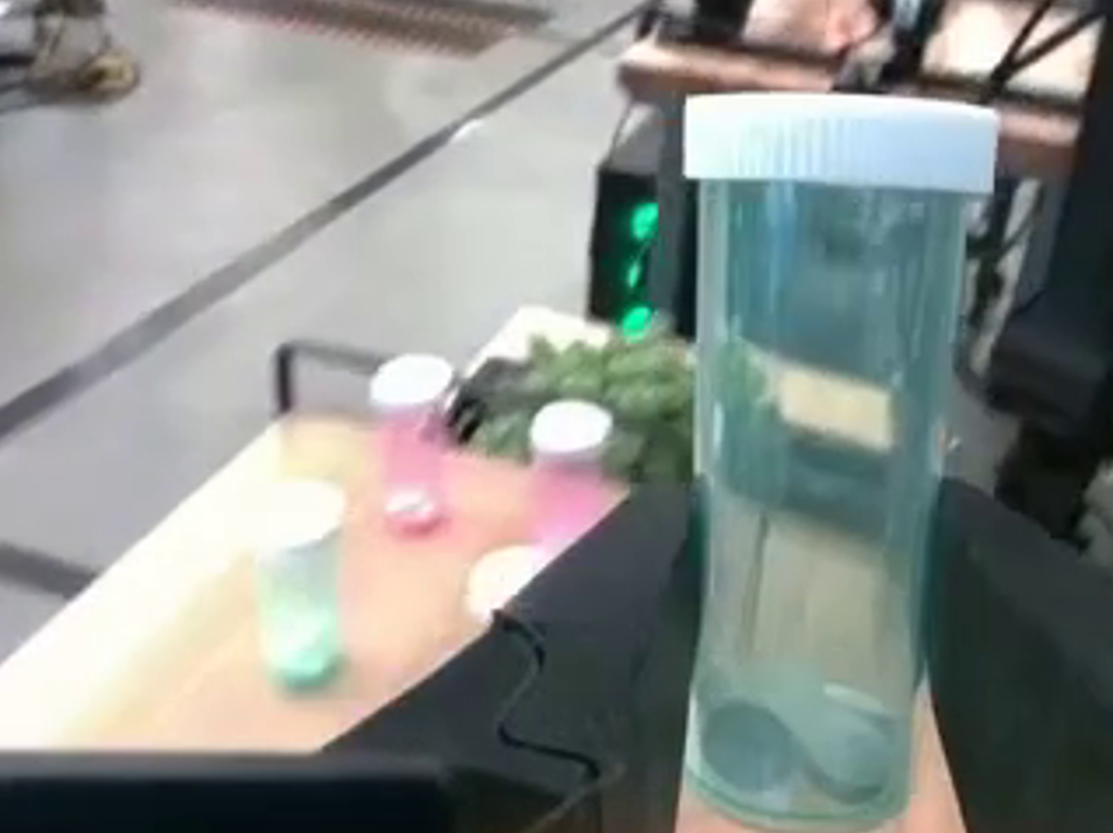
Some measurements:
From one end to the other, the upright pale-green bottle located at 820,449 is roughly 66 millimeters.
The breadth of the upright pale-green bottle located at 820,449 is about 22 millimeters.
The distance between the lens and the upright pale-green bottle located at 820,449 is 99 millimeters.
